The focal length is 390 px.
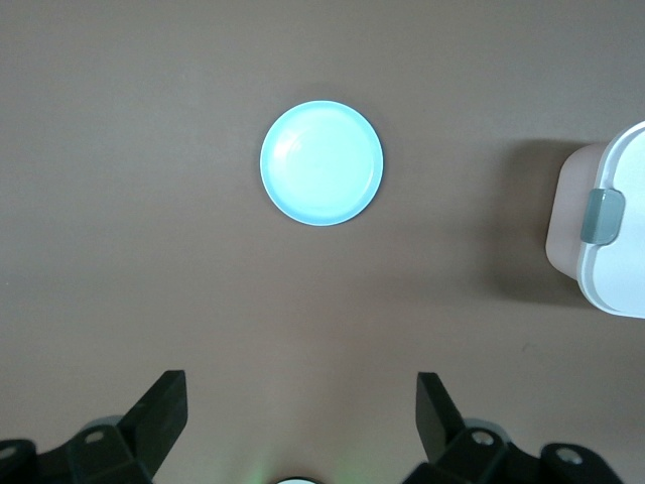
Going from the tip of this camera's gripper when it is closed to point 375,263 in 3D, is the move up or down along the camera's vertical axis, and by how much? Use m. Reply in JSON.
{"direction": "up", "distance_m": 0.034}

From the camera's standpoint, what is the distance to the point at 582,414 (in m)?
0.672

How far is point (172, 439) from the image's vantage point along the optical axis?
13.6 cm

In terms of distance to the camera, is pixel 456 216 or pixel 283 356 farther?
pixel 283 356

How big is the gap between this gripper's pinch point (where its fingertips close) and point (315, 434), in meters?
0.594

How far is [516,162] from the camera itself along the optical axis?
597mm

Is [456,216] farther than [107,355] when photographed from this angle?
No

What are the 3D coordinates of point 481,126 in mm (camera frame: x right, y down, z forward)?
(236, -181, 589)

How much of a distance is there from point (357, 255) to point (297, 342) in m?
0.180

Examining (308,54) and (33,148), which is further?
(33,148)

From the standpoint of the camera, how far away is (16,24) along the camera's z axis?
58.2 centimetres

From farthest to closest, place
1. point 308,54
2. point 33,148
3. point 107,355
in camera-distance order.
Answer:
1. point 107,355
2. point 33,148
3. point 308,54

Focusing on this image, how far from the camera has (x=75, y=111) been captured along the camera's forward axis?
60.2 centimetres

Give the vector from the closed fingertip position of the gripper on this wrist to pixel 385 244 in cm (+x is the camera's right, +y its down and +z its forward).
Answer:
(10.6, -6.5, 46.2)

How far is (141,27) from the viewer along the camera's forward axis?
22.72 inches

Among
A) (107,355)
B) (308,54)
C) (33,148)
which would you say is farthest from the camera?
(107,355)

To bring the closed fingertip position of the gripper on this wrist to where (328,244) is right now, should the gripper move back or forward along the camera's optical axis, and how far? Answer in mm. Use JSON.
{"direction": "forward", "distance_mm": 465}

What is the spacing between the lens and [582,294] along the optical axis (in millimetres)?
632

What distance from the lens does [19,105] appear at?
60.3 cm

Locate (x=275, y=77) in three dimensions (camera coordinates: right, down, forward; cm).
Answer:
(-7.5, -25.4, 58.5)

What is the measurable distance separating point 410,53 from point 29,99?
58.8 centimetres

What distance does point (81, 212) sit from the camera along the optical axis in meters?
0.631

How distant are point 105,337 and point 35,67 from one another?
44.2 cm

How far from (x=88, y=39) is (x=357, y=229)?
498mm

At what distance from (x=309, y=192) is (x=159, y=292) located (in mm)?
304

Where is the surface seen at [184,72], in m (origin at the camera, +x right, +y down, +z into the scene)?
(-0.213, -0.264, 0.587)

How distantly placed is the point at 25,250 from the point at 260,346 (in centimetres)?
42.3
